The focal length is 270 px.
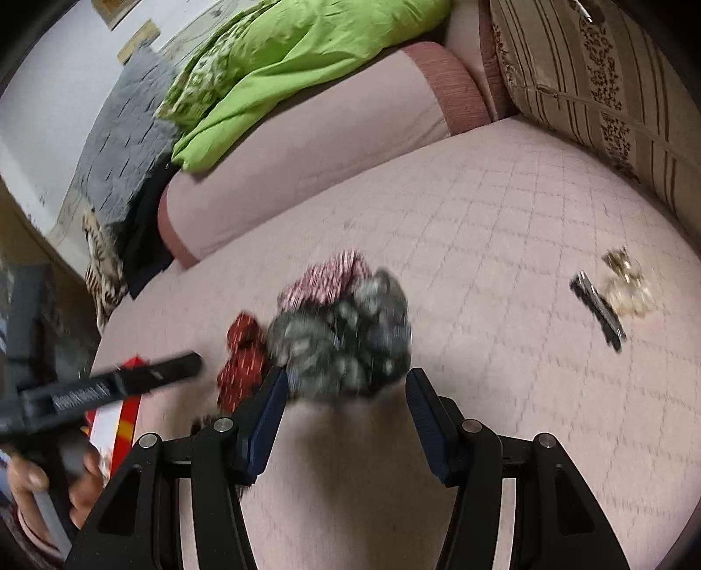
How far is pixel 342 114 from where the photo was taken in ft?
1.268

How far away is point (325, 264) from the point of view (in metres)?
0.220

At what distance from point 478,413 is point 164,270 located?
805 millimetres

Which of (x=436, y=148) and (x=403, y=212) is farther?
(x=436, y=148)

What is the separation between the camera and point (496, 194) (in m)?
0.240

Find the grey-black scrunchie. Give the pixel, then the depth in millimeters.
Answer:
(342, 342), 164 millimeters

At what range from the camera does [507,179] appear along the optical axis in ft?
0.806

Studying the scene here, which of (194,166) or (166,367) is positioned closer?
(166,367)

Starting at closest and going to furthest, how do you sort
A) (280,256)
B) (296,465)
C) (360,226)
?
(296,465)
(360,226)
(280,256)

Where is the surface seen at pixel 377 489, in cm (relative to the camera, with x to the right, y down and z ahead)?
(1.9, 11.5, 13.7)

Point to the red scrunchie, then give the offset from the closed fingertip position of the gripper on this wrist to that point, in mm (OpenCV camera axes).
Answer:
(241, 355), offset (-89, 7, 81)

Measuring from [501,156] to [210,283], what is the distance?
0.503m

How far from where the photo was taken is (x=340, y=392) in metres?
0.157

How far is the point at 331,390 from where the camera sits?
15.8 cm

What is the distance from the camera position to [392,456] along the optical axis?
0.485 feet

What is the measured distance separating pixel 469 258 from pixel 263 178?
0.417 m

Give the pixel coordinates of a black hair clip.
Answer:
[600, 311]

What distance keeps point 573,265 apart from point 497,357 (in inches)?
4.07

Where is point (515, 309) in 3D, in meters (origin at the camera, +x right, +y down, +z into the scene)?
(0.120, 0.004, 0.164)

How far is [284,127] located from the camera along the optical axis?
410 mm
